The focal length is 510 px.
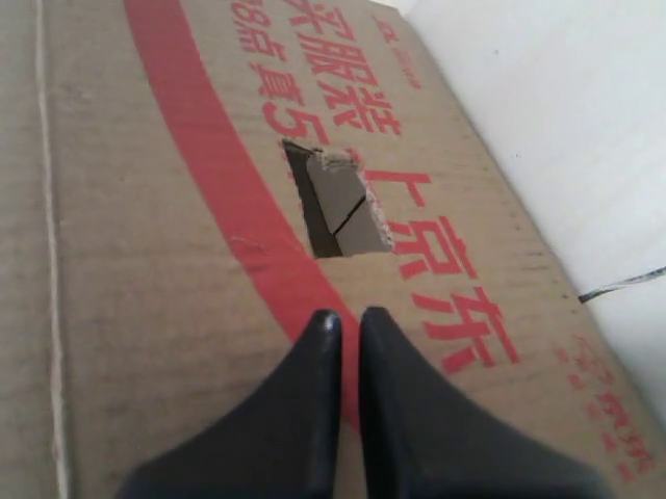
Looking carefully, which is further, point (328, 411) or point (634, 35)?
point (634, 35)

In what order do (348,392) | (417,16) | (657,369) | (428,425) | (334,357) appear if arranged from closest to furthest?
(428,425)
(334,357)
(348,392)
(657,369)
(417,16)

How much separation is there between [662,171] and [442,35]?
0.136 meters

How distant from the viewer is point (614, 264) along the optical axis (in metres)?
0.197

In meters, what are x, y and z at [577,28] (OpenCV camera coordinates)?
(0.101, -0.084, 0.214)

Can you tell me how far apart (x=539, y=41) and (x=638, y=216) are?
90 millimetres

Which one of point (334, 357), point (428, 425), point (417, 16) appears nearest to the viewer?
point (428, 425)

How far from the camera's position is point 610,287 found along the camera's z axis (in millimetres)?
199

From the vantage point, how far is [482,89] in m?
0.253

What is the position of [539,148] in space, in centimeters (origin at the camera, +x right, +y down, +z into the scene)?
(9.1, -3.6, 22.6)

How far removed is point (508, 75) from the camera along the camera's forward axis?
241 mm

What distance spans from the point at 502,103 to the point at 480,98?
0.014 m

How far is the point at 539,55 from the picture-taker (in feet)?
0.748

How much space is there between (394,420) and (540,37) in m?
0.210

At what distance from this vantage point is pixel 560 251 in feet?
0.706

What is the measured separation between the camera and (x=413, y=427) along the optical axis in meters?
0.068

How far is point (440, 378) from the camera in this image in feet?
0.277

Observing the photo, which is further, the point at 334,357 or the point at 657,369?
the point at 657,369

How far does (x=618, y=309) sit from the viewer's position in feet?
0.642

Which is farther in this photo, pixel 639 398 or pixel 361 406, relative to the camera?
pixel 639 398

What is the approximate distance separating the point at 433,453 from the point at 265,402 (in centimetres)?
2.7

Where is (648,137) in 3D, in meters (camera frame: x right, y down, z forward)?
(0.116, -0.034, 0.189)

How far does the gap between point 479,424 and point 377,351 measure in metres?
0.027
